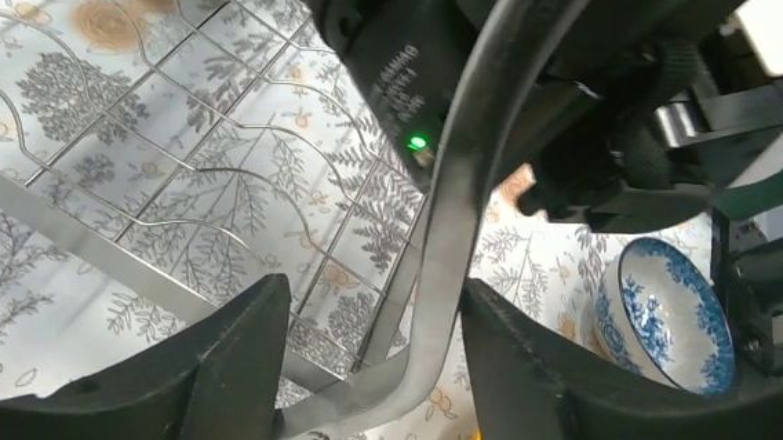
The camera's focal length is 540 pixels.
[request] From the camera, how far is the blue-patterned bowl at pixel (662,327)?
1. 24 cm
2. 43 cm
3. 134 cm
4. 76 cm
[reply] 2
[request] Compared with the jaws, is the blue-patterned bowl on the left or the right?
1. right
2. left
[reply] 1
